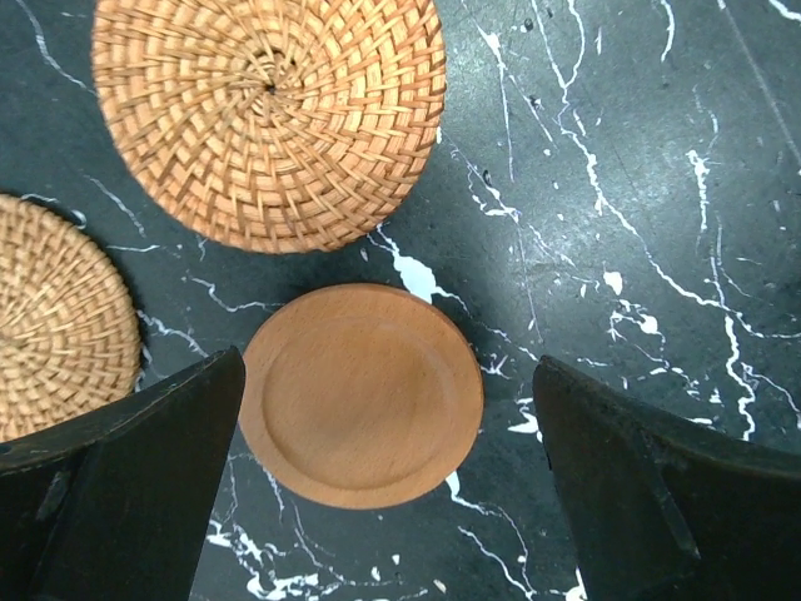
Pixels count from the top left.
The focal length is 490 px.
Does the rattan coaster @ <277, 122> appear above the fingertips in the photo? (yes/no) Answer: Yes.
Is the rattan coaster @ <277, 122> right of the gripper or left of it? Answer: From what I can see, left.
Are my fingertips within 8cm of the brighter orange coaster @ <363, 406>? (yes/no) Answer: yes
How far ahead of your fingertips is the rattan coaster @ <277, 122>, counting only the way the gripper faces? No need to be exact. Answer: Close to 6cm.
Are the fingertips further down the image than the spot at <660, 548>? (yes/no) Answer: No.
